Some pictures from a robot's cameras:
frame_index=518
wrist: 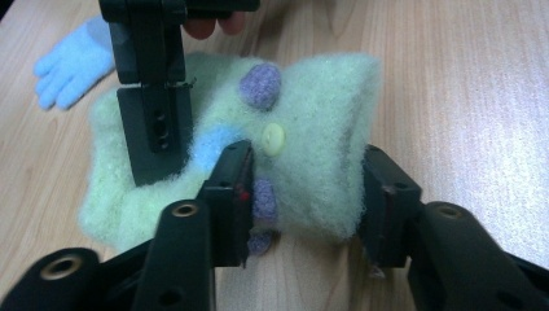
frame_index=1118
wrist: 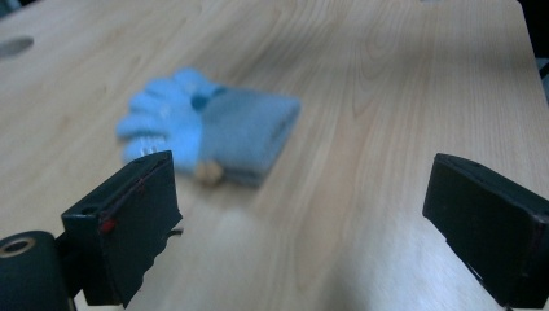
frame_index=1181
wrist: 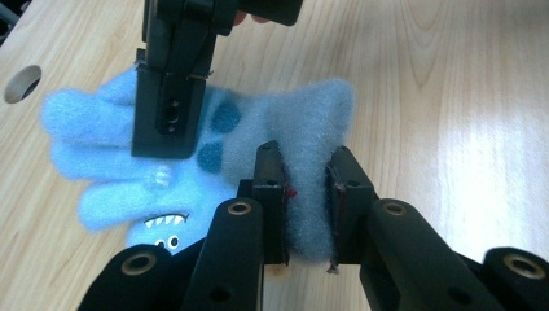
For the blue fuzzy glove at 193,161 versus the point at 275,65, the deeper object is the point at 275,65.
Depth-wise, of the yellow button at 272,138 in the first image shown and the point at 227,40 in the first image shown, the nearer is the yellow button at 272,138 in the first image shown.
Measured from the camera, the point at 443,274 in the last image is 5.1 cm away.
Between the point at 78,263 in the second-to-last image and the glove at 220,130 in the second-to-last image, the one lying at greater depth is the glove at 220,130 in the second-to-last image.
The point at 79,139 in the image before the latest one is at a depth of 21.5 cm.
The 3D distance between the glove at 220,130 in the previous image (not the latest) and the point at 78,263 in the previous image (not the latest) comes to 11.8 cm.
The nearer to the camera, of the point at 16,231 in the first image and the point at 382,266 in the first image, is the point at 382,266 in the first image.
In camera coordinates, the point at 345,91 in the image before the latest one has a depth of 22.8 cm.
